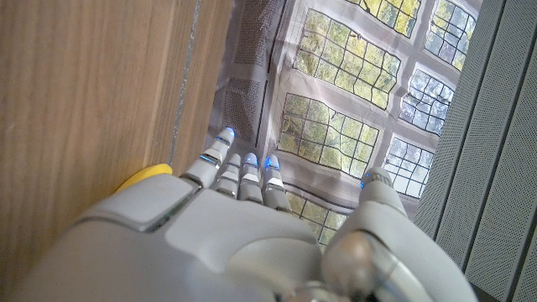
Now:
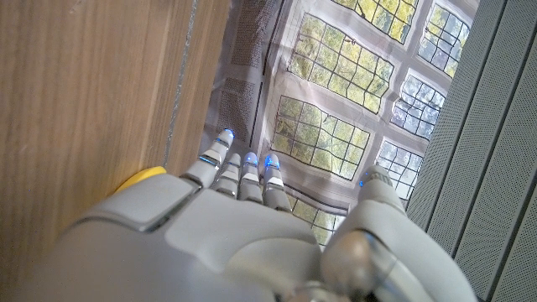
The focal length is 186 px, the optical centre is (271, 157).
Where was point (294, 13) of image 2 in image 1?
[298, 10]
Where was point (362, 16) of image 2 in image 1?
[367, 10]
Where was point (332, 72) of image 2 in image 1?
[338, 68]
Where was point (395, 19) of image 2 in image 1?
[400, 13]
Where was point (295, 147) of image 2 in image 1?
[303, 146]
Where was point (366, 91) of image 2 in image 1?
[373, 86]
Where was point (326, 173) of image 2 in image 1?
[336, 172]
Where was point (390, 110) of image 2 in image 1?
[398, 105]
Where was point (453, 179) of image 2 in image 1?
[462, 178]
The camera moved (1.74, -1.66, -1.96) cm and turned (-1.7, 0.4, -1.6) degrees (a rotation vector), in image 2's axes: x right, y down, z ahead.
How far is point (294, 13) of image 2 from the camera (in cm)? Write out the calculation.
In image 1: (298, 10)
Lens distortion: small, but non-square pixels can throw off triangulation
Depth by eye ≈ 52.1 cm
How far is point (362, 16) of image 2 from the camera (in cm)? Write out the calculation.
In image 1: (367, 10)
Lens distortion: small, but non-square pixels can throw off triangulation
Depth by eye ≈ 55.5 cm
